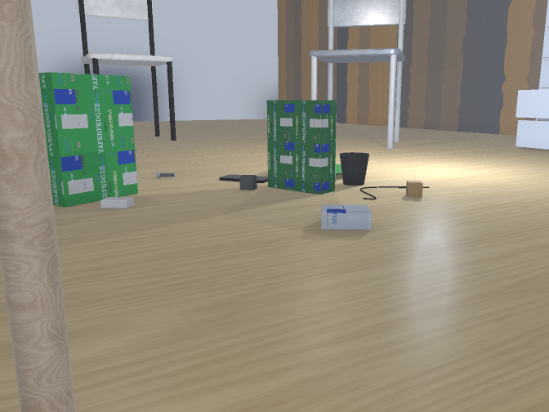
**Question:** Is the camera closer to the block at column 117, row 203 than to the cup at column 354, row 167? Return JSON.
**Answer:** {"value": true}

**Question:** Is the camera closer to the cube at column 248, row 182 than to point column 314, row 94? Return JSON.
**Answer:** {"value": true}

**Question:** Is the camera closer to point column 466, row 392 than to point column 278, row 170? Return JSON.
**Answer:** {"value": true}

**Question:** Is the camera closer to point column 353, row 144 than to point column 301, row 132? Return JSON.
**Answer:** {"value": false}

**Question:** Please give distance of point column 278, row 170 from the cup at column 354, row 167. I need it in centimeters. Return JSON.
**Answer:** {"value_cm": 20.0}

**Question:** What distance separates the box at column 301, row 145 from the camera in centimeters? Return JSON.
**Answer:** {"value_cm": 117.1}

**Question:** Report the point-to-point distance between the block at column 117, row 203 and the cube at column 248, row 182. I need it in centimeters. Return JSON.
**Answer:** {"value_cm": 33.0}

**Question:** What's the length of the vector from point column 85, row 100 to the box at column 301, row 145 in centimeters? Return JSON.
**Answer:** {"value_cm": 48.9}

